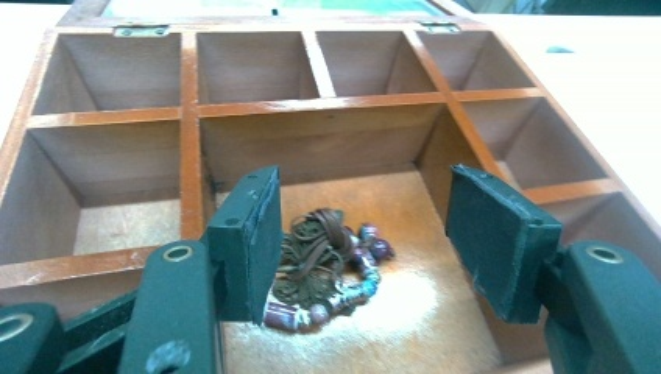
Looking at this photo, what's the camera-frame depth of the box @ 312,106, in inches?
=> 6.1 in
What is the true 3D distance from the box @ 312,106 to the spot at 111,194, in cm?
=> 11.1 cm
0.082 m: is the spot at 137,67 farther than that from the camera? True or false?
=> true
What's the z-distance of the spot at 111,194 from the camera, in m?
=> 0.169 m
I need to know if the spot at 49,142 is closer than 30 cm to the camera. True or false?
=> true
